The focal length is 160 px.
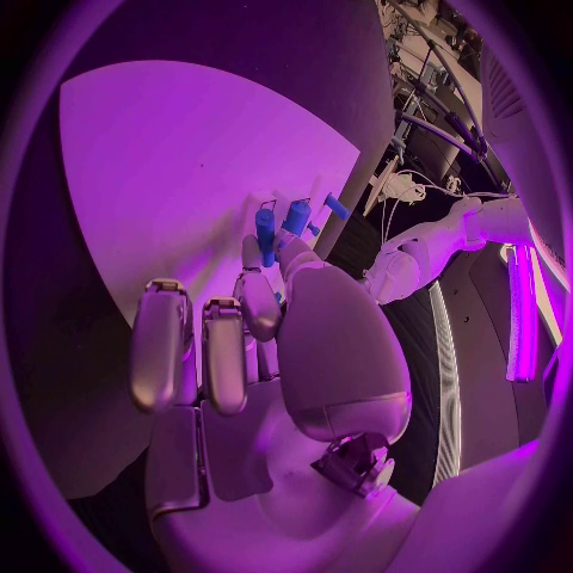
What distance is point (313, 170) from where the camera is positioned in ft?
0.56

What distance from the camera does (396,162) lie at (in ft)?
3.55

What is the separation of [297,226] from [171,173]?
0.388 feet

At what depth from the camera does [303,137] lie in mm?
125

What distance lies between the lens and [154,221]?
0.07 metres

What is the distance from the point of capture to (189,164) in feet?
0.22

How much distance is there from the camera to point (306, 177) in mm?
171

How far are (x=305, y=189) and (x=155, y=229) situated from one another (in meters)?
0.17

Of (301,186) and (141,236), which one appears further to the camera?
(301,186)

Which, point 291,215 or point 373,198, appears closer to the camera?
point 291,215

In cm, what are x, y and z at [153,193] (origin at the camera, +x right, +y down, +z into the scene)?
(-6.5, -3.7, 6.0)

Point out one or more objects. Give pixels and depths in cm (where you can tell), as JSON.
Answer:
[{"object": "small blue peg", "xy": [266, 233]}, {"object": "board", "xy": [179, 180], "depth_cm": 6.9}]

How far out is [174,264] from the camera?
97mm

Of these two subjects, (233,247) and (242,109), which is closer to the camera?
(242,109)

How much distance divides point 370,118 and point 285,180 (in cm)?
23.9

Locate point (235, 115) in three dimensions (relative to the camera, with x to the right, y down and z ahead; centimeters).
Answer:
(-2.6, -7.8, 7.0)

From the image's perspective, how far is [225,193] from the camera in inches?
3.94

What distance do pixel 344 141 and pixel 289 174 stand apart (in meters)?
0.13
